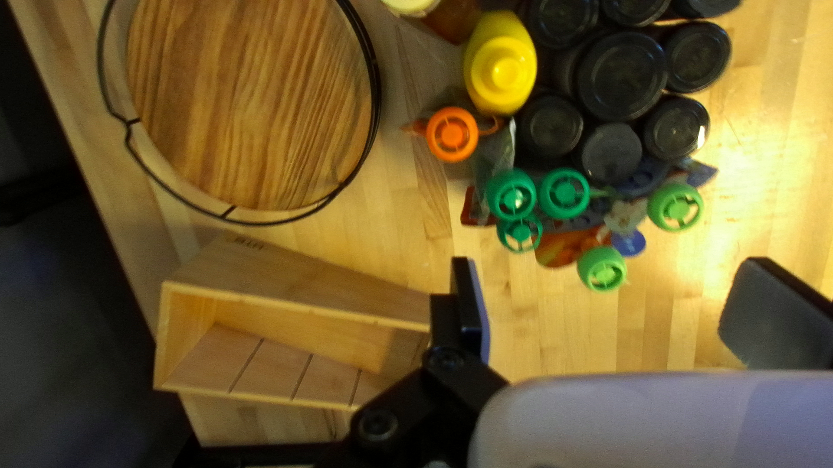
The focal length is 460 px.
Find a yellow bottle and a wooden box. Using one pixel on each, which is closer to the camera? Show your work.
Yellow bottle: pixel (499, 57), depth ≈ 26.8 cm
Wooden box: pixel (290, 330), depth ≈ 53.7 cm
Depths: 26.8 < 53.7
Closer: yellow bottle
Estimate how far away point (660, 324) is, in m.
0.500
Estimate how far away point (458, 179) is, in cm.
45.5
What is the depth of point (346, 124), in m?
0.418
